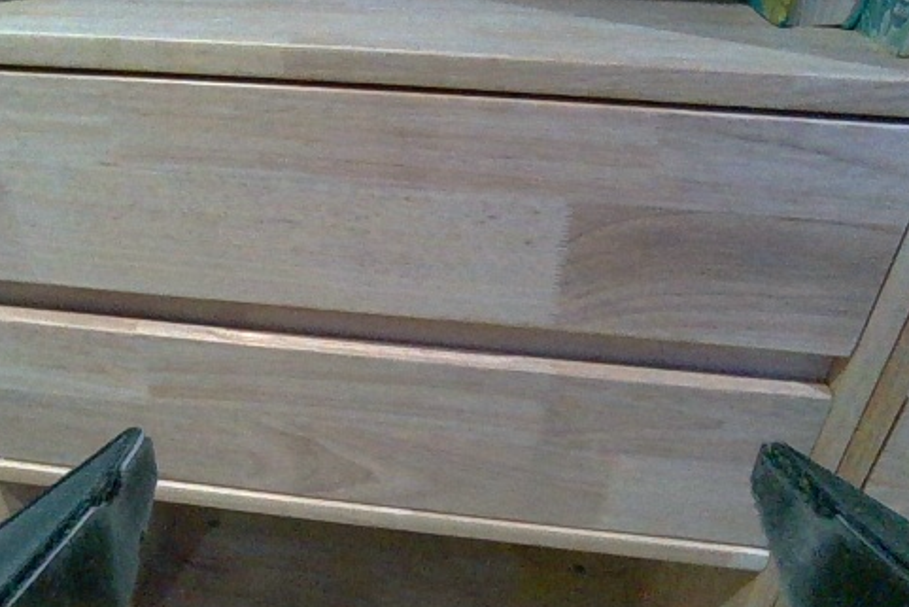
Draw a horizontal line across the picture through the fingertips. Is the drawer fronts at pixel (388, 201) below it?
No.
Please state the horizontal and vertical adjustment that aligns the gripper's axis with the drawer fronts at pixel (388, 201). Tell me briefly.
Shift 0.7 centimetres left and 8.2 centimetres down.
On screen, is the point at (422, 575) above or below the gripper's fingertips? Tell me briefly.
The point at (422, 575) appears below the gripper's fingertips in the shot.
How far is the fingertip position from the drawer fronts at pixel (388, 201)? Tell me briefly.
Around 30.6 centimetres to the drawer fronts at pixel (388, 201).
